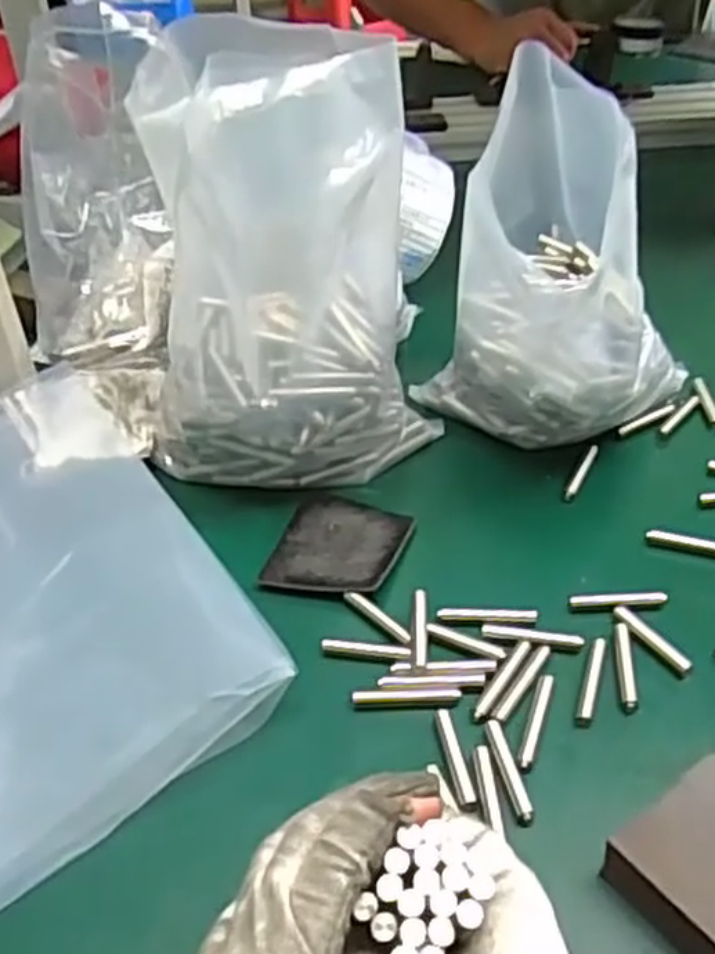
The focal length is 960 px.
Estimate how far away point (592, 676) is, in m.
0.435
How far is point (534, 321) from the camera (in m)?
0.480
